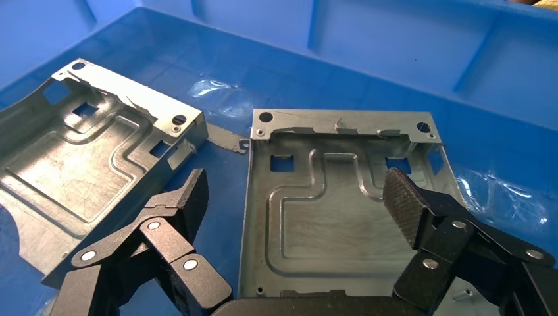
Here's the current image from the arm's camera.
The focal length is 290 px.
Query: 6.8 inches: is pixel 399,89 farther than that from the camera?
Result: Yes.
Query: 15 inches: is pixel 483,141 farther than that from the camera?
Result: No.
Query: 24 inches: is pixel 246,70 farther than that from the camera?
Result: No.
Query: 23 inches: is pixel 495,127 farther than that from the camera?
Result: No.
